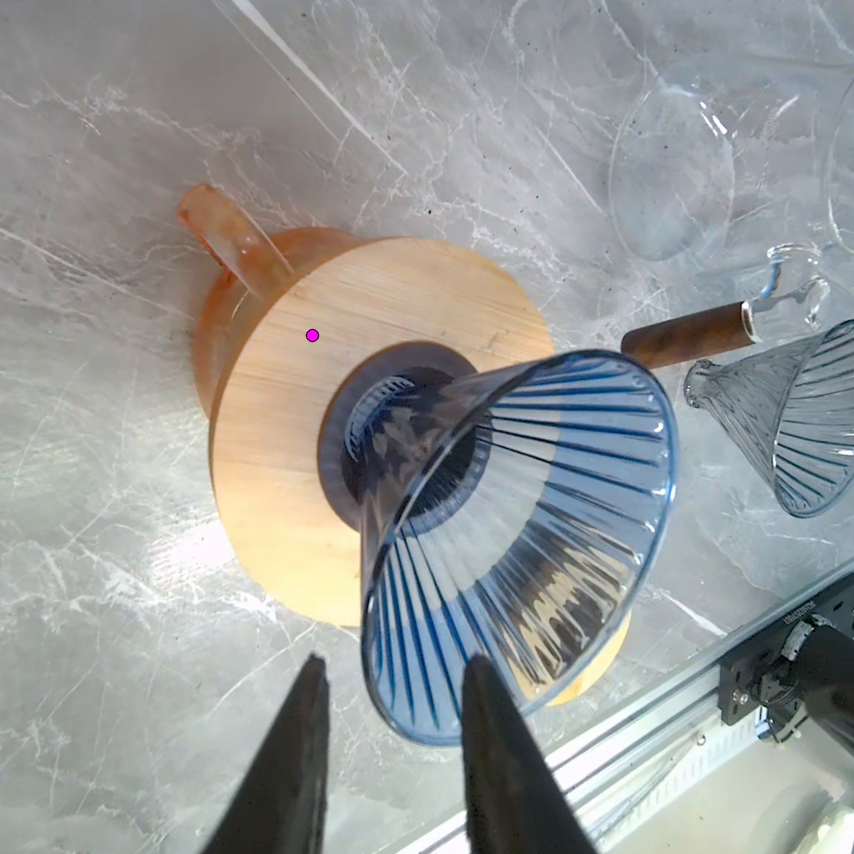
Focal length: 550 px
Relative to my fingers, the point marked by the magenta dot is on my left.
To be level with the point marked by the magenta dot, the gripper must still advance 3 inches.
